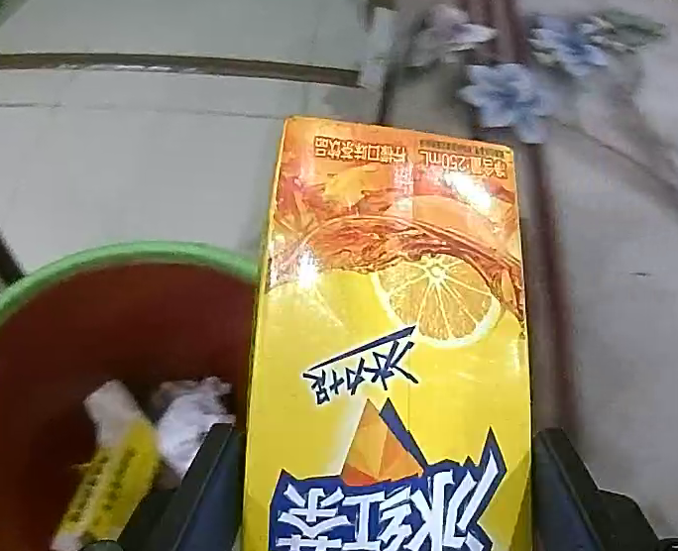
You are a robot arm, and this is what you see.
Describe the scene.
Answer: A gripper holds a yellow and orange drink carton upside down, with Chinese writing and a lemon slice printed on it. On the left is a reddish bin with a green rim, containing a yellow piece of packaging and some crumpled white material. Behind are pale floor tiles and a greyish surface with a blue flower pattern.
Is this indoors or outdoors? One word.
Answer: Indoors
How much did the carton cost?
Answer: The photo doesn't show what the carton cost.
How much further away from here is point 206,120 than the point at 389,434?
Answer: How much farther point 206,120 is than the point at 389,434 from the camera: 1179 mm.
